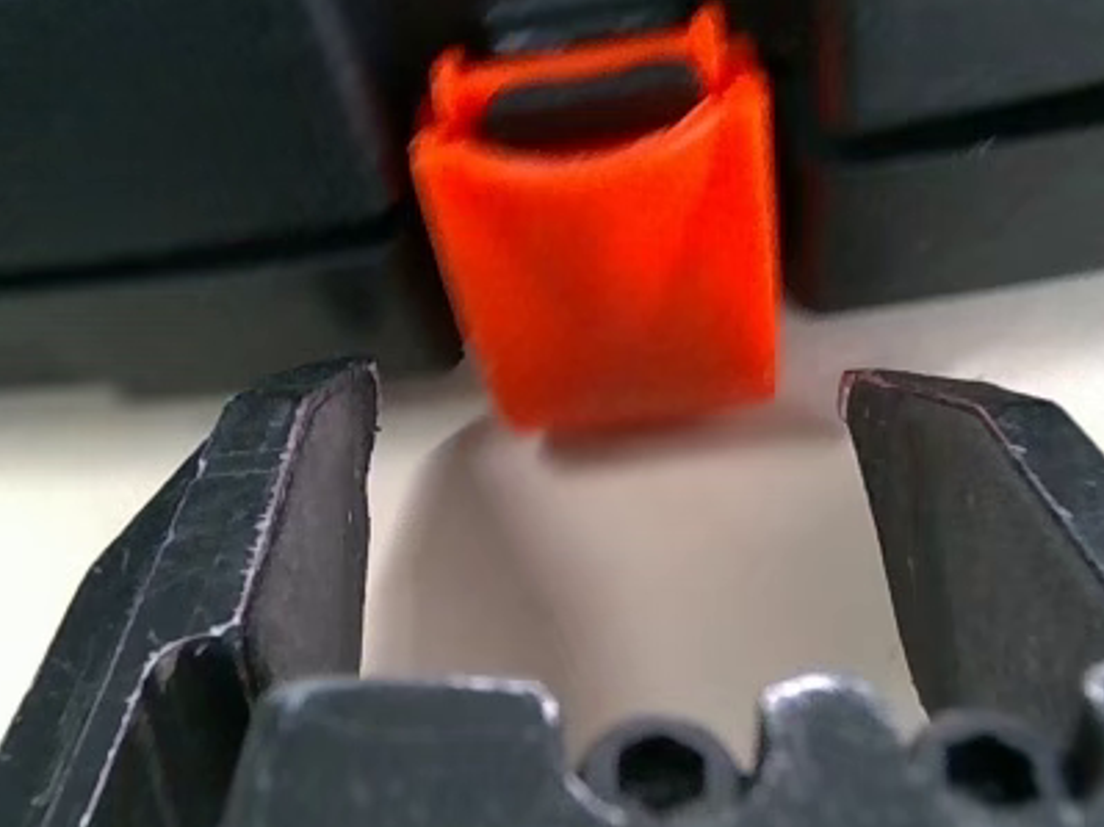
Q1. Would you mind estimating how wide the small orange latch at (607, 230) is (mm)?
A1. That'd be about 27 mm.

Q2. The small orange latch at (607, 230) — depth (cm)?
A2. 8.4 cm.

